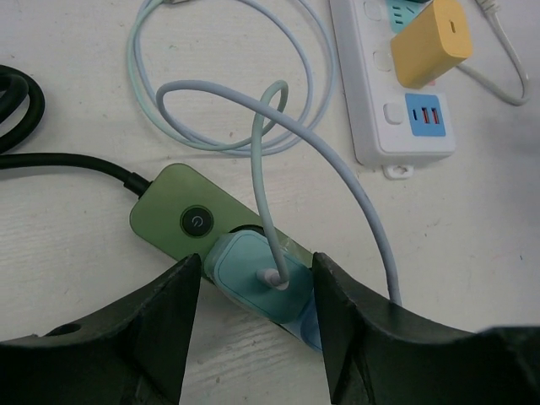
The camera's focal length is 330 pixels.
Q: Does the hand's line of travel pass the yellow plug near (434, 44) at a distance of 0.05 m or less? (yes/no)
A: No.
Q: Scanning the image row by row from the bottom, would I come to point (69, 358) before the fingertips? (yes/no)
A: Yes.
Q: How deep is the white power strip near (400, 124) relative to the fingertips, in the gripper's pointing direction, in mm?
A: 118 mm forward.
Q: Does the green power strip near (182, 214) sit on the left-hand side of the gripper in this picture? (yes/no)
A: Yes.
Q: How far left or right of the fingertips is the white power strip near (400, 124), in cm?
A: Probably 9.8 cm right.
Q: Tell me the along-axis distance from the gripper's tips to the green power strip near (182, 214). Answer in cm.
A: The green power strip near (182, 214): 3.0 cm.
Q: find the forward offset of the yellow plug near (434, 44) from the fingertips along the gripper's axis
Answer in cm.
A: Approx. 13.6 cm.
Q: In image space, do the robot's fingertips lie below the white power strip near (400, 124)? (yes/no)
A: Yes.
